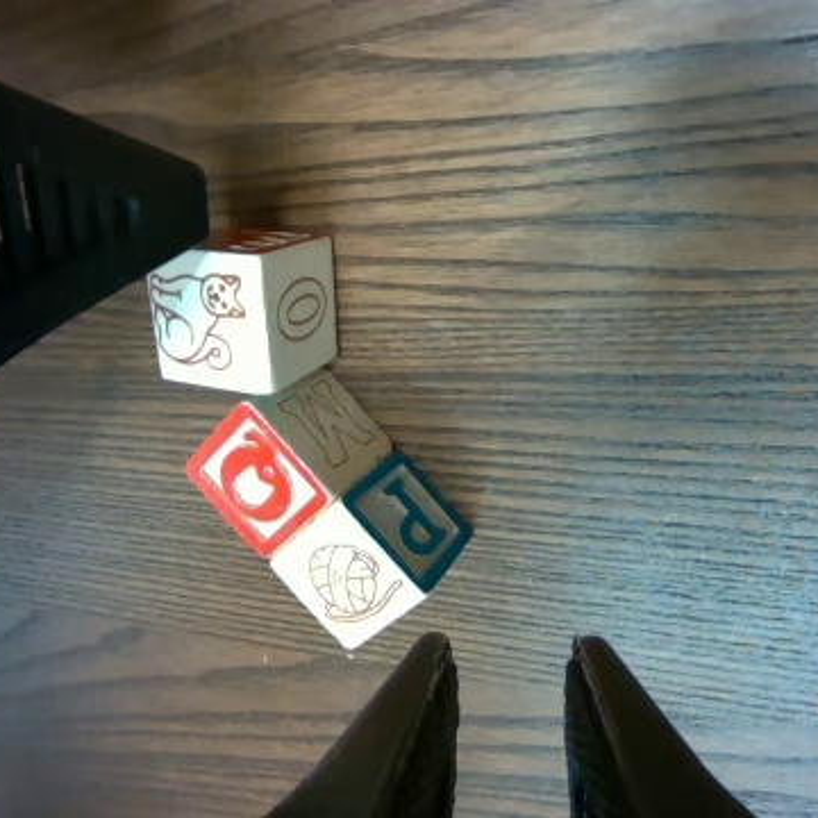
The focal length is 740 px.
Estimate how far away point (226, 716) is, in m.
0.25
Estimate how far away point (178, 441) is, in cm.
21.1
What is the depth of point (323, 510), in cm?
16.2
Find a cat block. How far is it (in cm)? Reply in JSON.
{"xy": [244, 294], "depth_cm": 15.0}
